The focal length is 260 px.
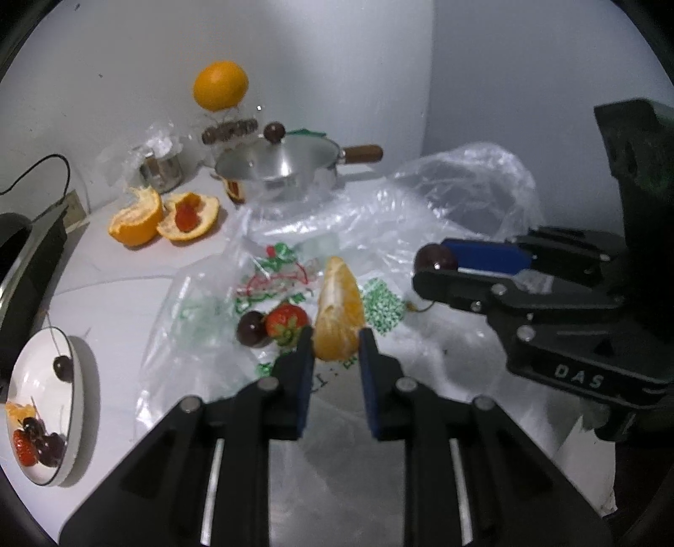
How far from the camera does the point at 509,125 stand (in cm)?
28.0

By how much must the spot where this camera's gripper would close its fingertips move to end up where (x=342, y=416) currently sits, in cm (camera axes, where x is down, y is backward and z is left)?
(6.3, -2.5, -0.5)

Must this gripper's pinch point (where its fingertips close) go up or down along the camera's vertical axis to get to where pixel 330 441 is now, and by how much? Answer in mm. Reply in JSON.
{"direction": "down", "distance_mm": 77}

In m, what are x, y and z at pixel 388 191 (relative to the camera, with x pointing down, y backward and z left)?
(-0.066, -0.202, -0.044)

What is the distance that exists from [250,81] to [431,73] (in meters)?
0.368

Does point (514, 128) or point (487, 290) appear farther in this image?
point (514, 128)

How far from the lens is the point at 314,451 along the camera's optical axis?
0.453 ft

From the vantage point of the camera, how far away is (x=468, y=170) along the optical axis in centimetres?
17.0

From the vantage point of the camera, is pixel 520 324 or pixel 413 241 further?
pixel 413 241

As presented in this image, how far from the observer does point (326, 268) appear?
145 millimetres

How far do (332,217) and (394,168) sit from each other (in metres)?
0.627

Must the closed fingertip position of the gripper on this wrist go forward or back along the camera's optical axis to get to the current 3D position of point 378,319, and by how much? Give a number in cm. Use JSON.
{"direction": "forward", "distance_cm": 8.1}

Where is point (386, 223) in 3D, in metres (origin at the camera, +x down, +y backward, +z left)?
(-0.041, -0.213, -0.044)

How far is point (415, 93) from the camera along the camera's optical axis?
586 mm

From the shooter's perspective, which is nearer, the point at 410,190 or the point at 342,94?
the point at 410,190

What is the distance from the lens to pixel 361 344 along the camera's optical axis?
0.356ft

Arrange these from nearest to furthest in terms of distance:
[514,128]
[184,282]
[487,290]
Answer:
[487,290] → [184,282] → [514,128]

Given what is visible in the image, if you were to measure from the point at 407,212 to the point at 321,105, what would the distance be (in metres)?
0.474

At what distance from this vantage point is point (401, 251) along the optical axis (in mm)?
228

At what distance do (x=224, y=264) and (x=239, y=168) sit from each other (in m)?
0.195

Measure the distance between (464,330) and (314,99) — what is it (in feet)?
1.868

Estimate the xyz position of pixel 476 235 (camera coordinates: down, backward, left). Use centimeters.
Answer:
(-3.4, -21.1, -13.0)

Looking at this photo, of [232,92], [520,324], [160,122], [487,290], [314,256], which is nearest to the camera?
[520,324]

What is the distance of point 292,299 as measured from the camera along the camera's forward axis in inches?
8.70

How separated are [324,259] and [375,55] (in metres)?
0.598

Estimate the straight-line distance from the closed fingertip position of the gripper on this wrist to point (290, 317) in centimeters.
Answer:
5.9

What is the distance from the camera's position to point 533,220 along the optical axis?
162 mm
